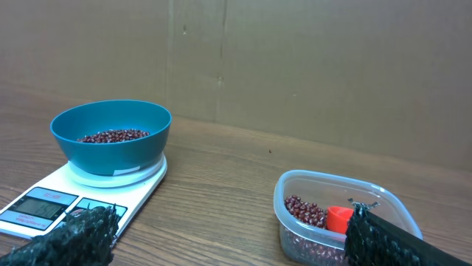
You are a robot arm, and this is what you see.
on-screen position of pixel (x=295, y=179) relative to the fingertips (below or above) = Above.
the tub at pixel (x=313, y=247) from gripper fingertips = 20.0 cm.
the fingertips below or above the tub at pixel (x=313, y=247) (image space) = Above.
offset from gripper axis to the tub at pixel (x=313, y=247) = Right: 8.4 cm / down: 14.5 cm.
